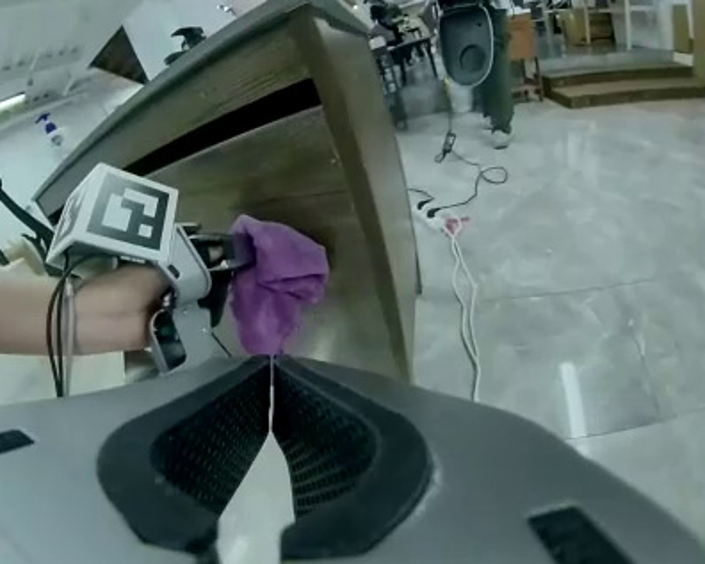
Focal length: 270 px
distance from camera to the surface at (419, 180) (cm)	142.6
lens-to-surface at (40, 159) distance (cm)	222.6
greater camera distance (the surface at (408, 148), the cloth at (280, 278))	surface at (408, 148)
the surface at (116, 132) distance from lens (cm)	21.0
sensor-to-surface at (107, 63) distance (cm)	222.3
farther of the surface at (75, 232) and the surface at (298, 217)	surface at (298, 217)
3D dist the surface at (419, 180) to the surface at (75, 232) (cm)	151.7
